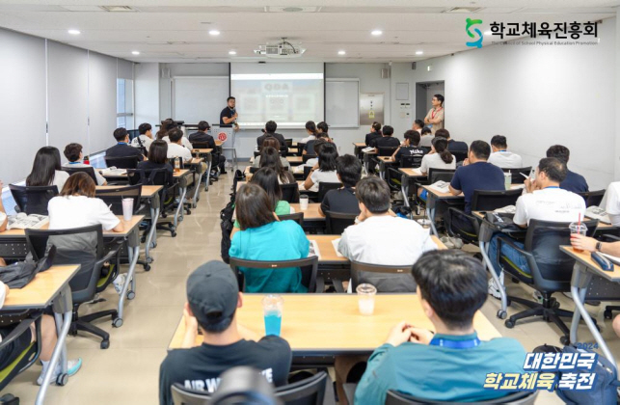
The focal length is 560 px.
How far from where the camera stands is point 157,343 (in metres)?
4.01

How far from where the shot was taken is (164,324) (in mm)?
4359

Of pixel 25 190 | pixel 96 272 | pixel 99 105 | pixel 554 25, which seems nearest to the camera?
pixel 96 272

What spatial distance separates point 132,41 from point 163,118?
5.76 meters

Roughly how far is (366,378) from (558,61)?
7.72 meters

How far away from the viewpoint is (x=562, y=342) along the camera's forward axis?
13.2ft

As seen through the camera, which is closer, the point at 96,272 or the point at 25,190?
the point at 96,272

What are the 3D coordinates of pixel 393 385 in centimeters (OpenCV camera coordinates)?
(25, 54, 164)

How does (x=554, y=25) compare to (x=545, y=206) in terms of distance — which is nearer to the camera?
(x=545, y=206)

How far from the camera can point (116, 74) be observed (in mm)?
14453

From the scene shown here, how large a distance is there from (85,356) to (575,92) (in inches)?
274

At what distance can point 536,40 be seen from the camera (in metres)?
8.73

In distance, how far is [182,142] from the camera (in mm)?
9703

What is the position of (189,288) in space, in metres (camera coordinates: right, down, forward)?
(-0.38, 0.28, 1.78)

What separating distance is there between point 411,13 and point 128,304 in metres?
4.66

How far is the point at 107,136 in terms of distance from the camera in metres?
14.0

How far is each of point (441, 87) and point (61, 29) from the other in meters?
9.48

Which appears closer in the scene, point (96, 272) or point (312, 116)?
point (96, 272)

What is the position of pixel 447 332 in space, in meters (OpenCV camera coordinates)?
(0.42, 0.40, 1.71)

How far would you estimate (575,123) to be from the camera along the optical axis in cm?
767

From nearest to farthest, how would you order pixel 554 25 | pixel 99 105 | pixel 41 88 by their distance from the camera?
1. pixel 554 25
2. pixel 41 88
3. pixel 99 105

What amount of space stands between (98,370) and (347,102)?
522 inches

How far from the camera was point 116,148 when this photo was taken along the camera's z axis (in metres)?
8.06
